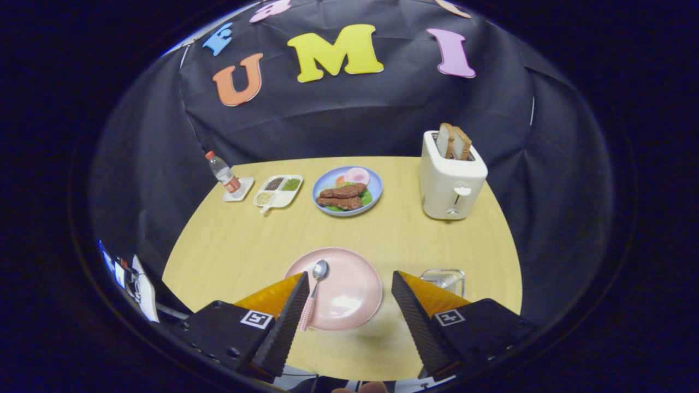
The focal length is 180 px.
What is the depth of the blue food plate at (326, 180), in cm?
51.4
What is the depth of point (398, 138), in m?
0.675
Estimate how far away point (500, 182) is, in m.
0.677
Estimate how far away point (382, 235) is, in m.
0.393
